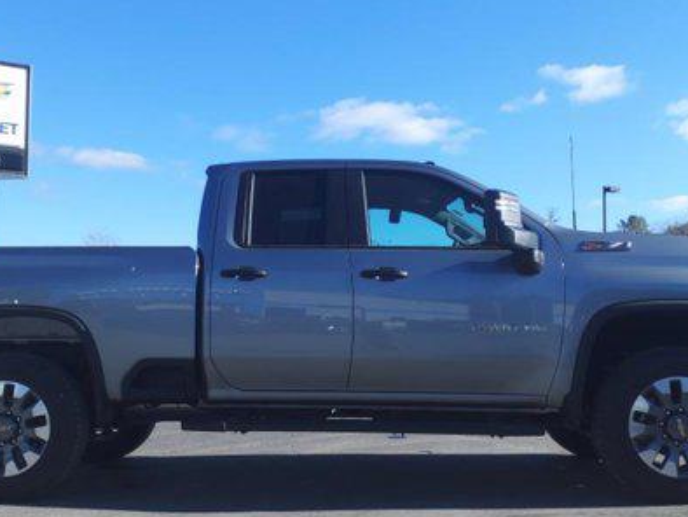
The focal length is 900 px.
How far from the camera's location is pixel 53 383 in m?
5.64

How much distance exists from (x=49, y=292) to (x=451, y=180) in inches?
107

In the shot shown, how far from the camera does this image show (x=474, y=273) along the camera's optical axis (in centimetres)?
563

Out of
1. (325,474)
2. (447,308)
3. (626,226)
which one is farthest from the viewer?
(626,226)

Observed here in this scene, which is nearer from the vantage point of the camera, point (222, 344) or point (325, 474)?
point (222, 344)

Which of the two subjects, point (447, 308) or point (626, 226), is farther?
point (626, 226)

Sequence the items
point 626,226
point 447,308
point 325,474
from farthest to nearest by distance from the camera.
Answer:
point 626,226 > point 325,474 > point 447,308

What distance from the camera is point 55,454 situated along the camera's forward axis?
560cm

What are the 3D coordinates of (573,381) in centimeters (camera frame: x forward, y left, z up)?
(561, -143, -77)

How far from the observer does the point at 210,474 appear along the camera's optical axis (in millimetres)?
6805

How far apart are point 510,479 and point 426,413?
1.31m

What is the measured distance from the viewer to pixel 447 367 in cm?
561

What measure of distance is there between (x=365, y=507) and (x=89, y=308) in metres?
2.16

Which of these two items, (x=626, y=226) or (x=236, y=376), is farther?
(x=626, y=226)

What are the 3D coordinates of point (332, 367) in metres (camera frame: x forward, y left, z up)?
(5.65, 0.07, -0.69)

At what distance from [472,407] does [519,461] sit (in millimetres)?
1937

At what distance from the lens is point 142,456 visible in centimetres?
767

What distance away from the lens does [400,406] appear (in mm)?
5703

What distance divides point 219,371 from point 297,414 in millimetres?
577

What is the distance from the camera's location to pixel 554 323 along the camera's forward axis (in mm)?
5567

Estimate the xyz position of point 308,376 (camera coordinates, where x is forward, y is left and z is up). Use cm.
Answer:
(569, 23, -75)

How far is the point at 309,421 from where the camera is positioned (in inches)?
222

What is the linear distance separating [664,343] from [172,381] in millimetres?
3253
